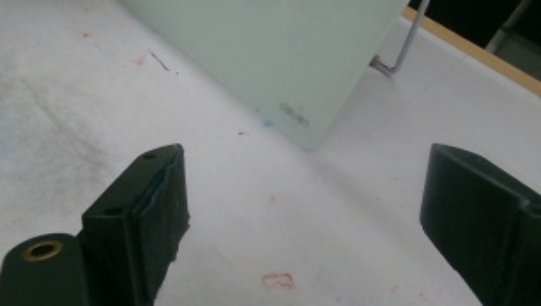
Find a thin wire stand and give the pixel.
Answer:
(411, 34)

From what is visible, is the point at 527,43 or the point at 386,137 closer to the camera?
the point at 386,137

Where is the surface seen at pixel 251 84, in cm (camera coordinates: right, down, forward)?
(-1.2, -4.4, 24.9)

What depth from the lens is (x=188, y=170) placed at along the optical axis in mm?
203

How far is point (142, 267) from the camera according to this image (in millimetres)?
73

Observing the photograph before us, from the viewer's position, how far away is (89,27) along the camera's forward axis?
10.66 inches

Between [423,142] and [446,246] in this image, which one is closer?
[446,246]

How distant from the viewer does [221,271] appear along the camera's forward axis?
0.17 metres

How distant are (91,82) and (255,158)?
4.31 inches

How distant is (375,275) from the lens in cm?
18.6

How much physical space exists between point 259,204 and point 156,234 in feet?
0.40

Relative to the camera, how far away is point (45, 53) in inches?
9.41

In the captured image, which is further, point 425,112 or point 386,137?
point 425,112

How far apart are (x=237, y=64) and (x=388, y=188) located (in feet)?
0.41

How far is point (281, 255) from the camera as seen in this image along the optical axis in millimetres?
181

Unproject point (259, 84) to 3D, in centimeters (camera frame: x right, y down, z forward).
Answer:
(-0.7, -4.4, 24.6)

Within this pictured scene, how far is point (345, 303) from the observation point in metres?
0.17

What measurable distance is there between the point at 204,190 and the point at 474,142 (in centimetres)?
21.4
